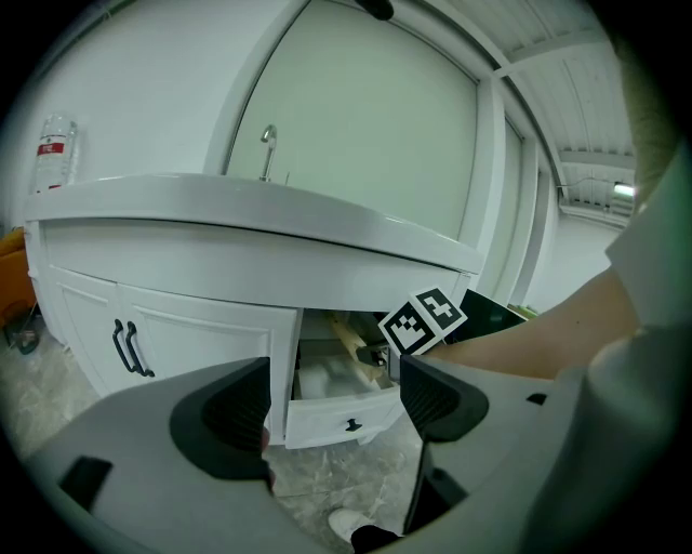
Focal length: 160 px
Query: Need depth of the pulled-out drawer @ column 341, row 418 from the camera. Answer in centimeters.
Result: Close to 26.4 centimeters.
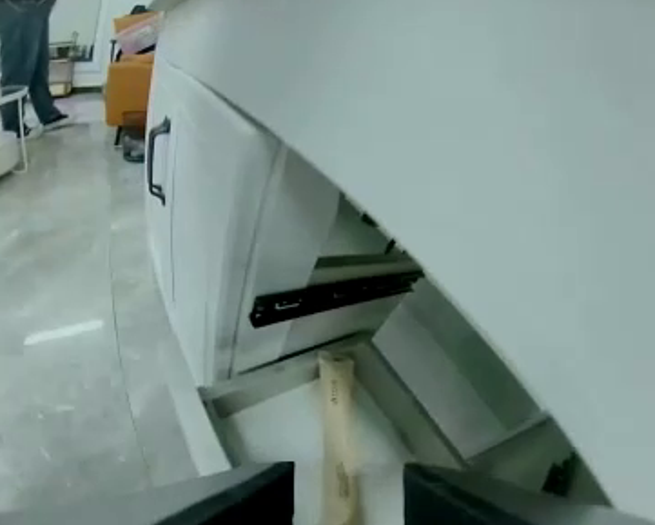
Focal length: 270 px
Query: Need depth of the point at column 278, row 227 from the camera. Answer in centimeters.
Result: Close to 16.9 centimeters.
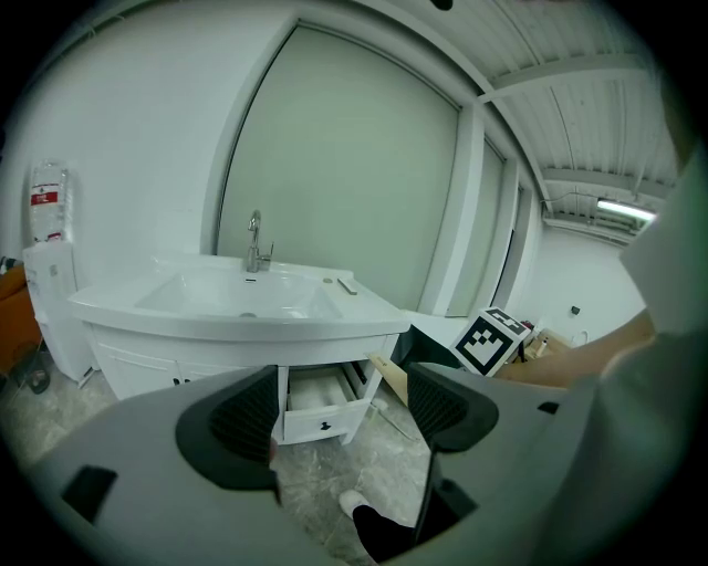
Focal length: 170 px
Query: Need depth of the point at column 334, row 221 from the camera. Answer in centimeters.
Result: Close to 94.7 centimeters.
